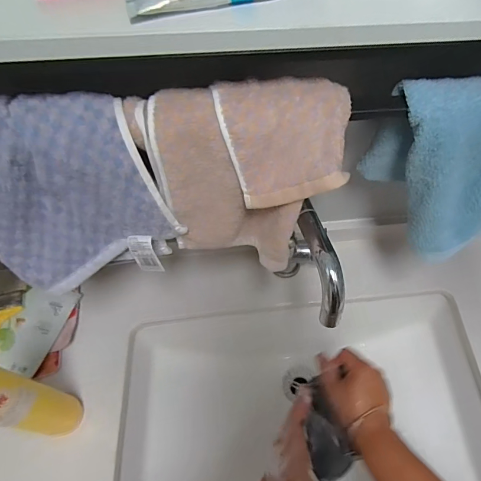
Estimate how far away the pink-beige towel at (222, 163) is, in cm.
36.3
